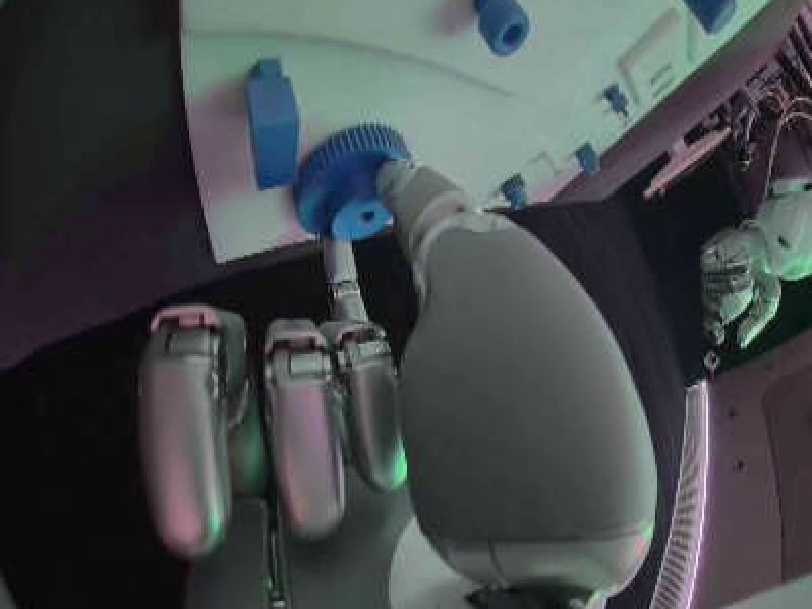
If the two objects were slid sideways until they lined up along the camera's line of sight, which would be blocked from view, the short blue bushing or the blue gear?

the blue gear

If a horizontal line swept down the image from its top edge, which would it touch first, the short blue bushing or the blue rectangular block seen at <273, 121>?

the short blue bushing

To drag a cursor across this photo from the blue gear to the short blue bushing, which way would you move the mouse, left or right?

right

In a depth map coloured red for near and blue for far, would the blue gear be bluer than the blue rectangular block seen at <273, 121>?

yes

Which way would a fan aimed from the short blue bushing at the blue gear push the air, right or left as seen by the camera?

left

